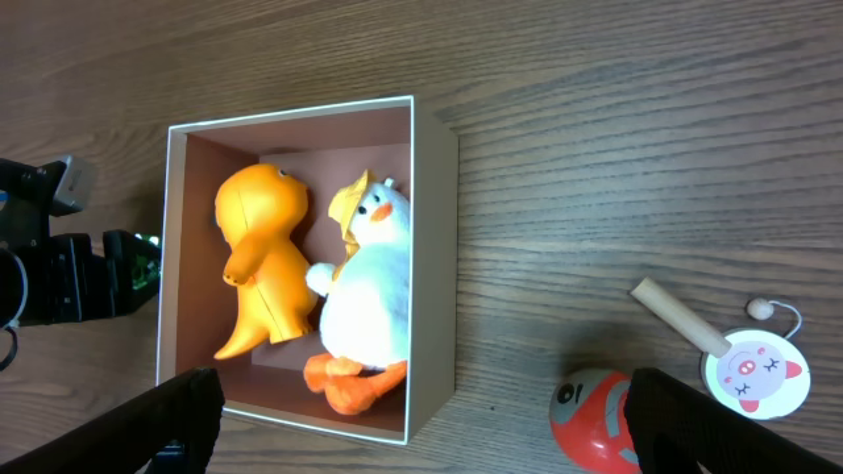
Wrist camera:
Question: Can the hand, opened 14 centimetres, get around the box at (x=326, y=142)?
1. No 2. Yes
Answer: 1

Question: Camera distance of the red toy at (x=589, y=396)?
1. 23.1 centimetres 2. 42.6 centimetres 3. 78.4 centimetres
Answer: 1

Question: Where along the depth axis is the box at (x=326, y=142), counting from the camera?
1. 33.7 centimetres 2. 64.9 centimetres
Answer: 1

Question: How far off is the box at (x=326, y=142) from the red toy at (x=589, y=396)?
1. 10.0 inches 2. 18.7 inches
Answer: 1

